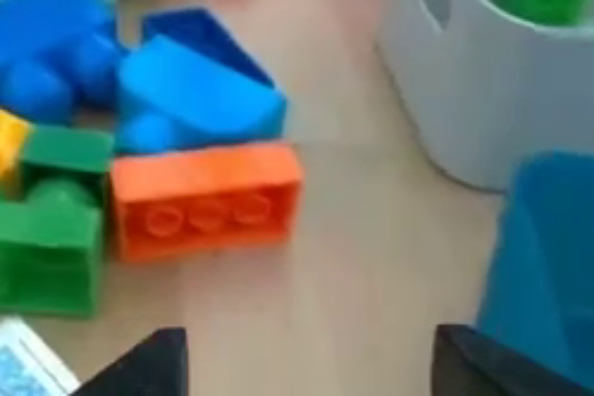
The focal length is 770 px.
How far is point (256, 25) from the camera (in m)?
0.386
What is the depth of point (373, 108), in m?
0.348
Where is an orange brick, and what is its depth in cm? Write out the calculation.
Location: (206, 199)
Endpoints: (116, 211), (299, 190)
Size in the image = sqrt((299 - 116)^2 + (211 - 190)^2) = 184 px
Actual size: about 6.4 cm
Depth = focal length * actual size / size in the image = 770 * 6.4 / 184 = 26.8 cm
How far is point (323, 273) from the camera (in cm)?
27.9
